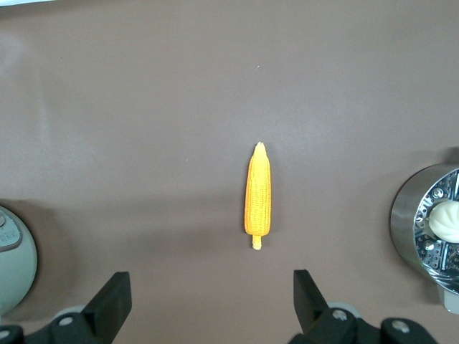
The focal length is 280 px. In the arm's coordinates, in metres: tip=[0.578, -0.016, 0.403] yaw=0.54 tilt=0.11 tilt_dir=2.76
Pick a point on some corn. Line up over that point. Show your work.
Corn: pixel (258, 190)
Spot straight below the gripper: (236, 195)
Offset right in the picture ≈ 0.043 m
Offset up in the picture ≈ 0.015 m
Picture right, in the arm's axes = (cos(yaw), sin(yaw)) = (cos(0.54), sin(0.54)) = (0.858, 0.514)
Picture up, in the arm's axes = (-sin(yaw), cos(yaw)) = (-0.514, 0.858)
Move = offset right × picture right + offset up × picture up = 0.043 × (0.858, 0.514) + 0.015 × (-0.514, 0.858) = (0.029, 0.035) m
Goal = tip + move = (0.578, -0.016) + (0.029, 0.035) = (0.607, 0.019) m
Length of the move = √(0.029² + 0.035²) = 0.045 m
Lined up before moving (within 0.02 m)? 0.045 ≥ 0.02, so no
